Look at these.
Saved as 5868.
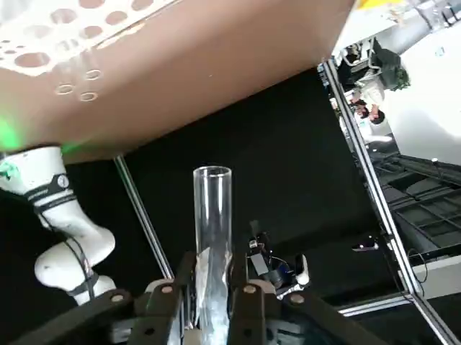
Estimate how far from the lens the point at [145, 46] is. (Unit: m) 0.51 metres
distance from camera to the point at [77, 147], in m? 0.99 metres
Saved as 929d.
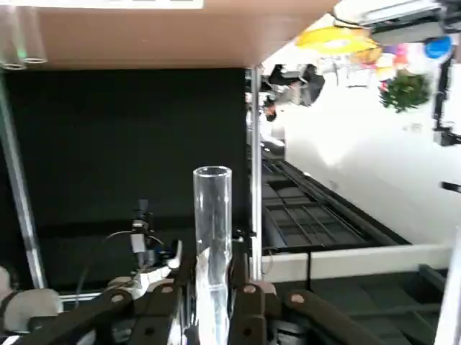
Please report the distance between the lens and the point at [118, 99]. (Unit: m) 1.31 metres
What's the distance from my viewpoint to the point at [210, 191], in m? 0.13 metres
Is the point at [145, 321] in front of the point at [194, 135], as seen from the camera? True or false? true
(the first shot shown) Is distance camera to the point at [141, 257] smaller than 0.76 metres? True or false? false
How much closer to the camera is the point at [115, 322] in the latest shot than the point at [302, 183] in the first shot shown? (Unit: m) 1.26 metres
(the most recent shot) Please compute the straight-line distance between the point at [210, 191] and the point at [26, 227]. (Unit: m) 1.58 metres
